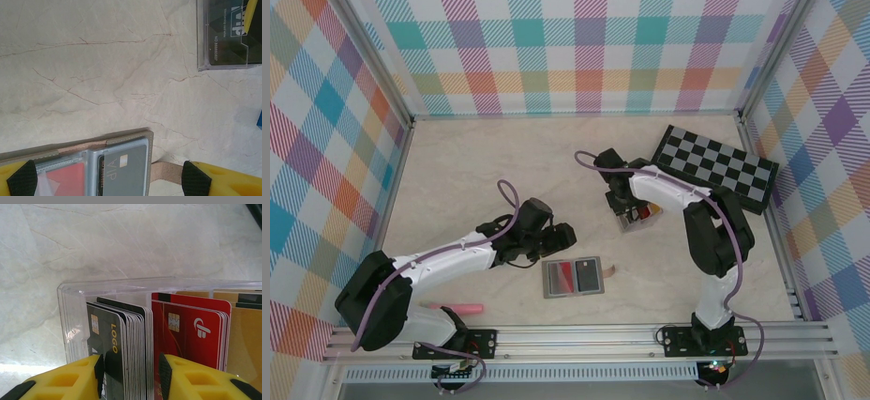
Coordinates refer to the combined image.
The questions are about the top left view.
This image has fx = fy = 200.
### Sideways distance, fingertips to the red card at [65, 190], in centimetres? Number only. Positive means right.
-3.3

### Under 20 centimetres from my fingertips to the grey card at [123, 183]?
yes

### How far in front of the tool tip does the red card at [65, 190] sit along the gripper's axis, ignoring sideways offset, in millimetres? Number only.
39

